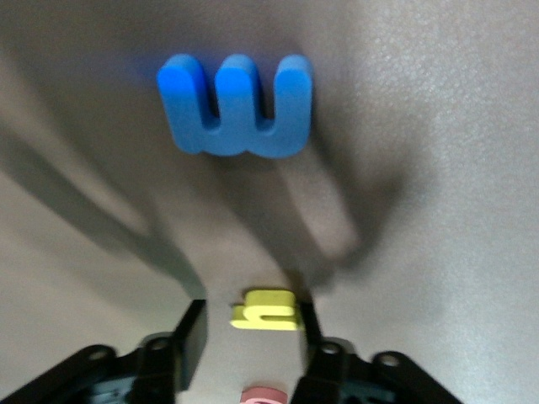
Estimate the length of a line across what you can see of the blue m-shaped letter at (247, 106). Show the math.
Physical size ≈ 3.6 cm
Opposite edges: (164, 105), (311, 107)
Size in pixels = √((311 − 164)² + (107 − 105)²) = 147 px
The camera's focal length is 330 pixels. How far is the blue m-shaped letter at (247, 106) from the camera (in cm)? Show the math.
Depth = focal length × physical size ÷ size in pixels = 330 × 3.6 ÷ 147 = 8.1 cm
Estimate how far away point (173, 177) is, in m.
0.106
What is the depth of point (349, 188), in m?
0.100
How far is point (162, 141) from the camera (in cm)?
9.7
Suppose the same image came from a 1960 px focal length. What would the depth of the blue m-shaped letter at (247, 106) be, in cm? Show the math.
Depth = focal length × physical size ÷ size in pixels = 1960 × 3.6 ÷ 147 = 48.0 cm
